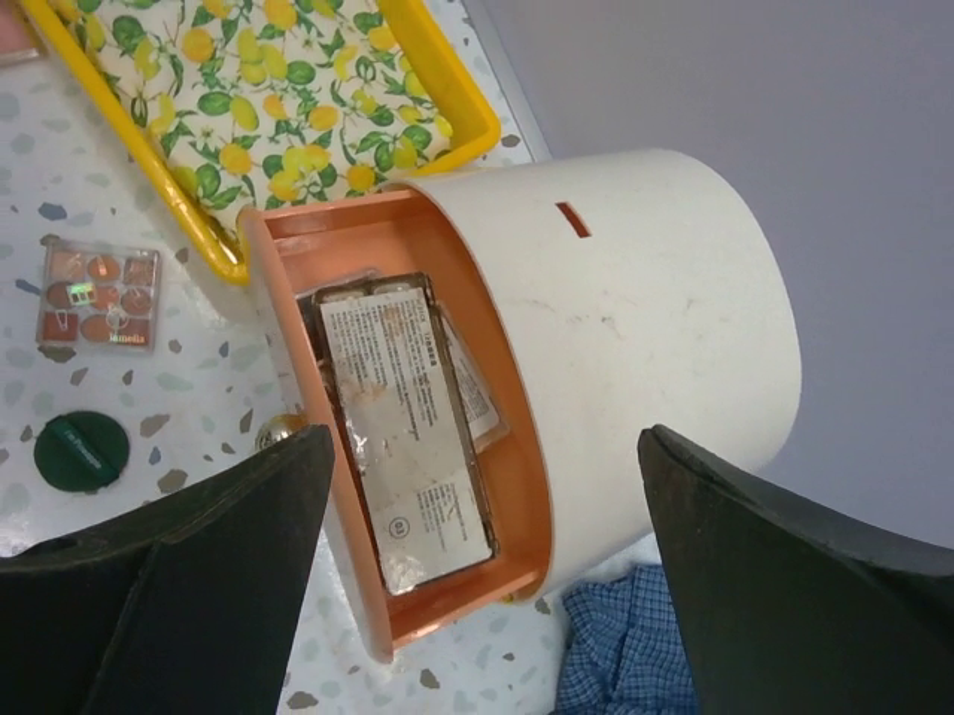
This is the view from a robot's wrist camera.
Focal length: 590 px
Input: Test item: indicate whether the palette is located left or right of the gripper.
A: left B: right
Output: A
Input: The palette — depth?
A: 9.8 inches B: 15.1 inches
Output: B
